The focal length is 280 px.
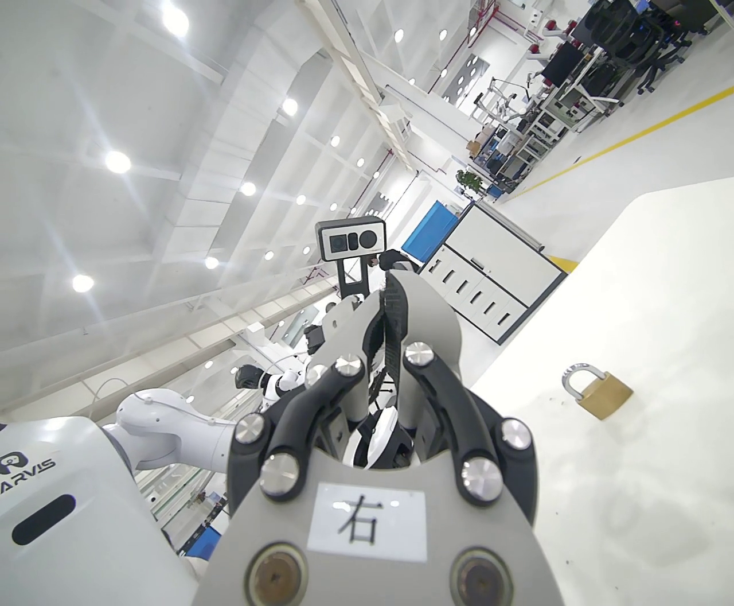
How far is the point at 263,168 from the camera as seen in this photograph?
3978 mm

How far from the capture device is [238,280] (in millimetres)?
4973

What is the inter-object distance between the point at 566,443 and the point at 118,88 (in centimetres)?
358.6

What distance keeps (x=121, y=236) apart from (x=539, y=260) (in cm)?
424.4

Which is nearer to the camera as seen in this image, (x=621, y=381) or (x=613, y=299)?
(x=621, y=381)

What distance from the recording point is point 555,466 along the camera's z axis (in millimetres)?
282

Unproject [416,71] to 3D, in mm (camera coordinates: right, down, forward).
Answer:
(851, -4362, 5280)

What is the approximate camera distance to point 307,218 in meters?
5.546

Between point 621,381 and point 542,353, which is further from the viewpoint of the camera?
point 542,353

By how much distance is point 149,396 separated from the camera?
489 millimetres

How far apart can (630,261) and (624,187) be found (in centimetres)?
254.0

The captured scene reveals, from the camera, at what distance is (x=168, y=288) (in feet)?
12.404

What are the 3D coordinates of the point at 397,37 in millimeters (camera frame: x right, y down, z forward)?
(386, -4199, 4315)

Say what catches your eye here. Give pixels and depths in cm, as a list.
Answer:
- white table (660, 486): 18.2 cm
- brass padlock (601, 394): 26.2 cm

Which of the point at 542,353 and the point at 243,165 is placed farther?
the point at 243,165

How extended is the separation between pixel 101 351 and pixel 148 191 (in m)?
2.346

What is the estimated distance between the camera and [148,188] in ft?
9.220

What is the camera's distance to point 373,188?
6678mm
